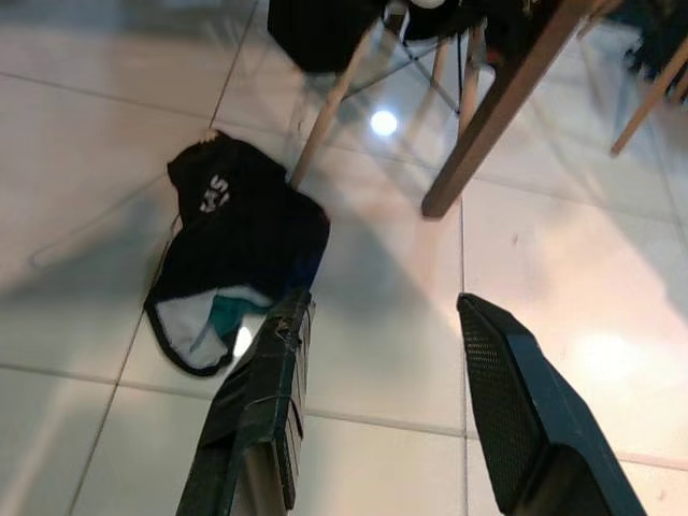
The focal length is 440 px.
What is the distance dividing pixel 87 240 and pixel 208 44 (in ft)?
1.777

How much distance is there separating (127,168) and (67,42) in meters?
0.350

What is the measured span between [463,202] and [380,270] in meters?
0.262

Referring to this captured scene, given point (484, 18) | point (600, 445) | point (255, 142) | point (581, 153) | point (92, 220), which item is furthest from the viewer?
point (581, 153)

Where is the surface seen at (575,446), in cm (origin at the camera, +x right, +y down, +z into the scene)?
(3.4, 2.9, 6.3)

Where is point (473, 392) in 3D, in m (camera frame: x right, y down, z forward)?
(0.029, 0.032, 0.098)

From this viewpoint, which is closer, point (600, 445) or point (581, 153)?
point (600, 445)

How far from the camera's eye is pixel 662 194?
1.058m

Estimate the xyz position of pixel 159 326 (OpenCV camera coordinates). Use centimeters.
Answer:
(-30.5, 12.2, 70.0)

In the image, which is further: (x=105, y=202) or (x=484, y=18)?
(x=105, y=202)

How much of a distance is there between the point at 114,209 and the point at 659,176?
1.270 meters

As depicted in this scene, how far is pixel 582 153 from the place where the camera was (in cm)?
108.1

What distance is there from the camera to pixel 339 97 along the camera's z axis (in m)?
0.718

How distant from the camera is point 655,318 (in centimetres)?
87.0

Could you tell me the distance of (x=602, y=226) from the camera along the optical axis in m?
0.969

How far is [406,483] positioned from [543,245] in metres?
0.557

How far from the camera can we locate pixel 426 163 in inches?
38.43

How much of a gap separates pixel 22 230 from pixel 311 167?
1.820 feet

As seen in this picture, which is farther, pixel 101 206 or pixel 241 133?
pixel 241 133

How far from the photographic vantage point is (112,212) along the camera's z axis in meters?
0.813

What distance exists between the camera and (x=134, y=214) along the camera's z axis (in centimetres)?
81.4

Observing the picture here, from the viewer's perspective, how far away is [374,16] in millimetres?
526

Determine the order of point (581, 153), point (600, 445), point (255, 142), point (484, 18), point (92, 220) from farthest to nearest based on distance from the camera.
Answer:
point (581, 153) > point (255, 142) > point (92, 220) > point (484, 18) > point (600, 445)
